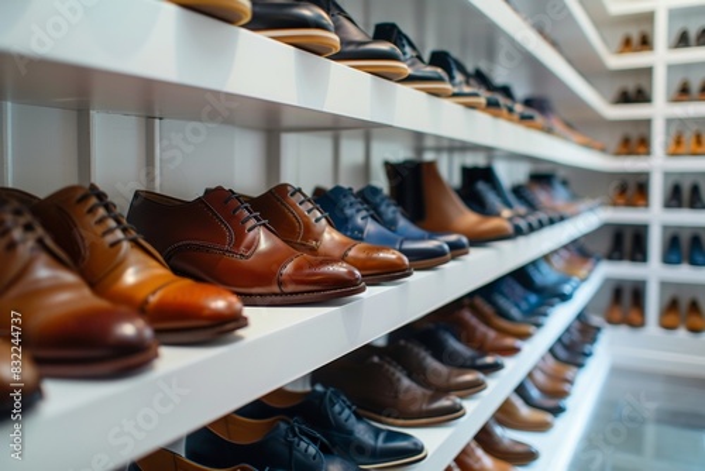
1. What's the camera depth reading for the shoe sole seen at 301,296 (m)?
Roughly 1.093 metres from the viewpoint.
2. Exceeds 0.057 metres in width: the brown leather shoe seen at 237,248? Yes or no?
yes
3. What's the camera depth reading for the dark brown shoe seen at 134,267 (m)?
0.922 metres.
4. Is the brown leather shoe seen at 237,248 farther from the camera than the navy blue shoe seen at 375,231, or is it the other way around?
My answer is the navy blue shoe.
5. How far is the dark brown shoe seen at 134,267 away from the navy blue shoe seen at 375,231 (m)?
It's about 0.546 metres.
